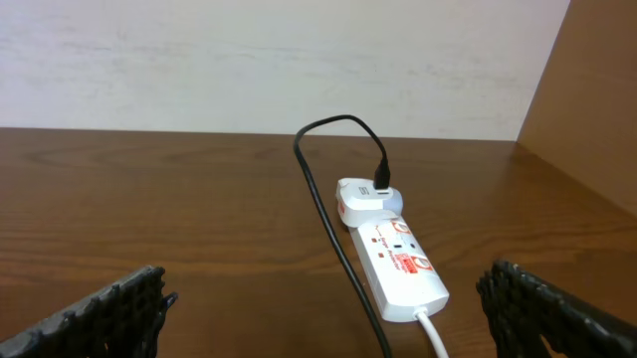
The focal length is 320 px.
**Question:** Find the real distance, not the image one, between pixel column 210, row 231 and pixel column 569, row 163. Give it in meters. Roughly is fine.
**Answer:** 0.63 meters

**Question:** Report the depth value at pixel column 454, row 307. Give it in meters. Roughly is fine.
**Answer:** 0.30 meters

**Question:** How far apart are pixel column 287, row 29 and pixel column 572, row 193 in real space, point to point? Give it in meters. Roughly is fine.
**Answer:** 0.54 meters

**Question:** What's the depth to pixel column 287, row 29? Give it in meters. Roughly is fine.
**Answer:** 0.54 meters

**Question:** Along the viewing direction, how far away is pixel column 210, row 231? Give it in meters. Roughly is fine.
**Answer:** 0.36 meters

